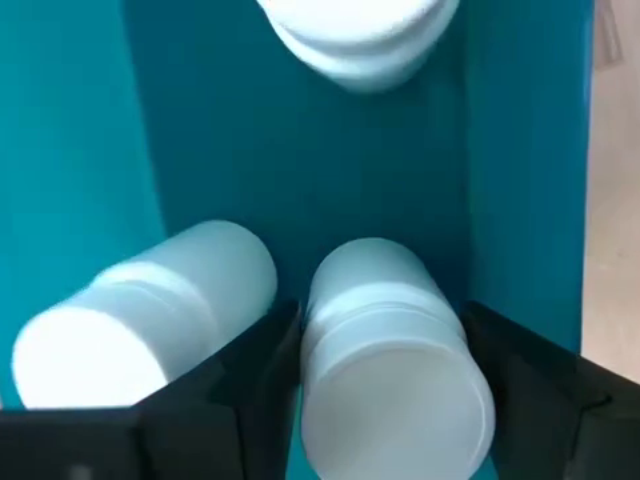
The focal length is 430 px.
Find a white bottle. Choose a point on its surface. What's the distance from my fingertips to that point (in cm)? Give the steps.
Where the fingertips would meet: pixel (382, 320), depth ≈ 11.0 cm
White bottle: pixel (166, 307), depth ≈ 9.0 cm
Ahead = object depth - fingertip depth = 9.0 - 11.0 = -2.0 cm
Right of the fingertips ≈ -4.7 cm
Down from the fingertips ≈ -0.6 cm
Straight-line distance = sqrt(ahead^2 + right^2 + down^2) = sqrt((-2.0)^2 + (-4.7)^2 + (-0.6)^2) = 5.1 cm
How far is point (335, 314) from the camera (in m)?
0.09
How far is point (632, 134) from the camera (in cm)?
13.0
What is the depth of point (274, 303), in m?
0.15
